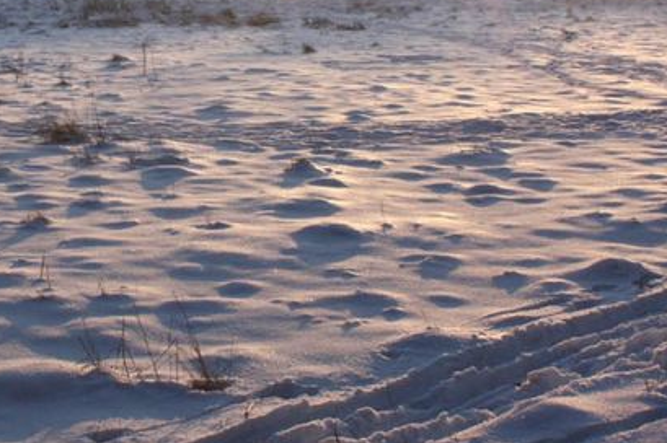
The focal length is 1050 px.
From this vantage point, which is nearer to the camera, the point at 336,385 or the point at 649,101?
the point at 336,385

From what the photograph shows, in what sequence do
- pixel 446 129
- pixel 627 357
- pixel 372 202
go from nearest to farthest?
1. pixel 627 357
2. pixel 372 202
3. pixel 446 129

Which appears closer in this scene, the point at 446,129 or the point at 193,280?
the point at 193,280

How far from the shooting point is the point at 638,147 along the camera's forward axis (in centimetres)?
849

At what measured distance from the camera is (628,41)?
51.6ft

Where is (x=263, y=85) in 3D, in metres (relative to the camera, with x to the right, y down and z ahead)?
(-0.74, -1.45, 11.18)

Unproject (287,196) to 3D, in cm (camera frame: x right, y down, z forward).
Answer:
(-29, -16, 676)

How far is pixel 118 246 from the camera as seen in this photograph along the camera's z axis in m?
5.61

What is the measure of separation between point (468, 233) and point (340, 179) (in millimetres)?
1404

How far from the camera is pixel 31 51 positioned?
14129 millimetres

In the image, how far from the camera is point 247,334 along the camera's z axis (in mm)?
4531

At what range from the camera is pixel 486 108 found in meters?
10.0

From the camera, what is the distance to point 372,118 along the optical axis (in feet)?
31.0

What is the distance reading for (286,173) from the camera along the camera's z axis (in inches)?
288

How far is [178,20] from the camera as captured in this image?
60.2 feet

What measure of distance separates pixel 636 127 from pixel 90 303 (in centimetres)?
587

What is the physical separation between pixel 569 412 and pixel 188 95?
721 centimetres

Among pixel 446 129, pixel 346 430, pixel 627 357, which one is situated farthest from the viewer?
pixel 446 129

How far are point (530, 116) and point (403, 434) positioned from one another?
6319 millimetres

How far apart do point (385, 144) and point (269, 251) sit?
304cm

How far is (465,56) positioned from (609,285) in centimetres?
909

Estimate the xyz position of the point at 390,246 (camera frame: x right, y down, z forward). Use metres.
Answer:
(0.29, 0.13, 5.79)
